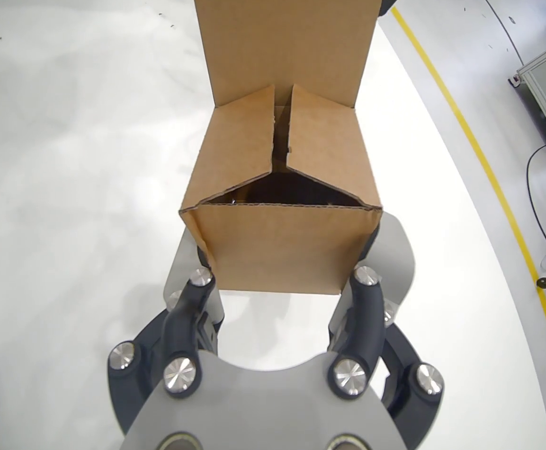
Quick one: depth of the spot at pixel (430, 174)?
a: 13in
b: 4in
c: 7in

a

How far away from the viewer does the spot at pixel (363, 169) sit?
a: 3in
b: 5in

a

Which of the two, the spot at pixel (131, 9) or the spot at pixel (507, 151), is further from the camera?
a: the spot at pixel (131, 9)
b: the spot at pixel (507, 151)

b

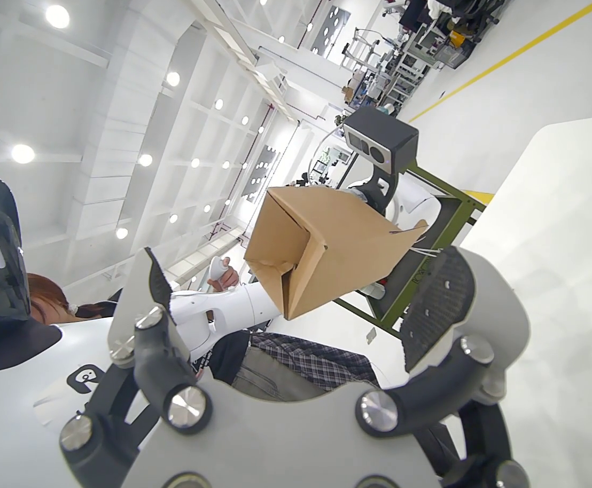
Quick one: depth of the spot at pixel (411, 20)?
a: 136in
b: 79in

a

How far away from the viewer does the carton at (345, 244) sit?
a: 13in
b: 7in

b

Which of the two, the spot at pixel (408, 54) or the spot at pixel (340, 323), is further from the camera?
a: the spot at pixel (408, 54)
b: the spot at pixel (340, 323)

a

